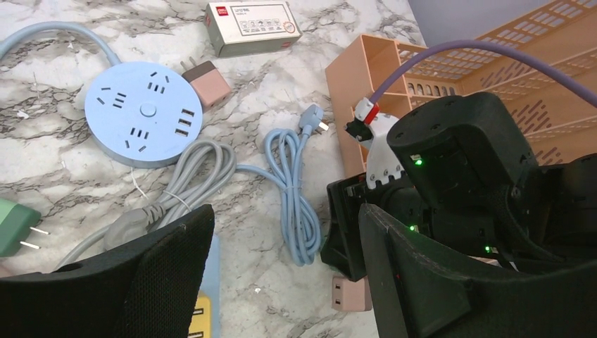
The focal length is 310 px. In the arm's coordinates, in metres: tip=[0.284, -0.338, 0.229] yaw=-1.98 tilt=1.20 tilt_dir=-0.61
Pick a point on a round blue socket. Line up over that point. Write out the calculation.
Round blue socket: pixel (143, 110)
Spot straight below the gripper: (200, 238)
Offset right in the picture ≈ -0.072 m
Offset up in the picture ≈ 0.121 m
Picture right, in the arm's axes = (cos(yaw), sin(yaw)) = (cos(-1.98), sin(-1.98)) = (-0.398, -0.917)
Picture up, in the arm's axes = (-sin(yaw), cos(yaw)) = (0.917, -0.398)
Move = offset right × picture right + offset up × picture up = -0.072 × (-0.398, -0.917) + 0.121 × (0.917, -0.398) = (0.140, 0.018) m
Target = tip + move = (0.284, -0.338) + (0.140, 0.018) = (0.424, -0.320) m
Distance to move = √(0.140² + 0.018²) = 0.141 m
Lined up already (within 0.02 m)? 0.141 ≥ 0.02, so no
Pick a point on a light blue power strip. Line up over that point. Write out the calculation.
Light blue power strip: pixel (210, 284)
Spot straight below the gripper: (200, 238)
Offset right in the picture ≈ 0.008 m
Offset up in the picture ≈ -0.047 m
Picture right, in the arm's axes = (cos(yaw), sin(yaw)) = (cos(-1.98), sin(-1.98)) = (-0.398, -0.917)
Picture up, in the arm's axes = (-sin(yaw), cos(yaw)) = (0.917, -0.398)
Move = offset right × picture right + offset up × picture up = 0.008 × (-0.398, -0.917) + (-0.047) × (0.917, -0.398) = (-0.046, 0.011) m
Target = tip + move = (0.284, -0.338) + (-0.046, 0.011) = (0.238, -0.327) m
Distance to move = √((-0.046)² + 0.011²) = 0.047 m
Lined up already (within 0.02 m)? 0.047 ≥ 0.02, so no
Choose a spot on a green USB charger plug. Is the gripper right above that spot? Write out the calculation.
Green USB charger plug: pixel (19, 217)
Spot straight below the gripper: (200, 238)
Offset right in the picture ≈ -0.150 m
Offset up in the picture ≈ 0.009 m
Picture right, in the arm's axes = (cos(yaw), sin(yaw)) = (cos(-1.98), sin(-1.98)) = (-0.398, -0.917)
Picture up, in the arm's axes = (-sin(yaw), cos(yaw)) = (0.917, -0.398)
Move = offset right × picture right + offset up × picture up = -0.150 × (-0.398, -0.917) + 0.009 × (0.917, -0.398) = (0.068, 0.134) m
Target = tip + move = (0.284, -0.338) + (0.068, 0.134) = (0.352, -0.204) m
Distance to move = √(0.068² + 0.134²) = 0.150 m
Lined up (within 0.02 m)? 0.150 ≥ 0.02, so no
